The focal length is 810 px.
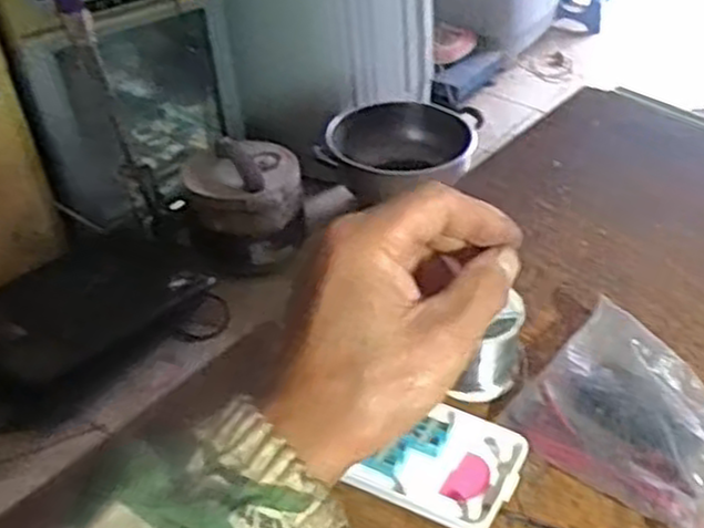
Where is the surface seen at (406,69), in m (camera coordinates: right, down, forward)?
(0.154, -0.494, 2.100)

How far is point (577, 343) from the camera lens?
1.490ft

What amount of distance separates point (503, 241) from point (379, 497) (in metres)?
0.14

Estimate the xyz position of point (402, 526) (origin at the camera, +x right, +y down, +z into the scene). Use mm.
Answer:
(28, 129, 402)

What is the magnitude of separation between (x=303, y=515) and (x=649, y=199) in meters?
0.42

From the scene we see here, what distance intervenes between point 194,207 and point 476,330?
1.50m

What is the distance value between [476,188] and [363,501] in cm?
26.9

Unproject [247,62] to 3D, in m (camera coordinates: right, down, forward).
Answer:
(-0.196, -0.426, 1.841)

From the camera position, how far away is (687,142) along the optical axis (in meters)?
0.67

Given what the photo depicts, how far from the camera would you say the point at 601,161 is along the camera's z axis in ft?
2.11

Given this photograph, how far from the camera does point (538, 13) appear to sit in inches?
103.09

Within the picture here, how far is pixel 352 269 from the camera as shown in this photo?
318 millimetres

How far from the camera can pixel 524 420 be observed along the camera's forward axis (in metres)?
0.43

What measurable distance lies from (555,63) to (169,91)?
4.134ft

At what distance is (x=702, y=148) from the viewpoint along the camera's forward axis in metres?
0.66

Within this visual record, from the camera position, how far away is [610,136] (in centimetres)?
67.0

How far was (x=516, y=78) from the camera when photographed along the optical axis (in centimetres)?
251.6
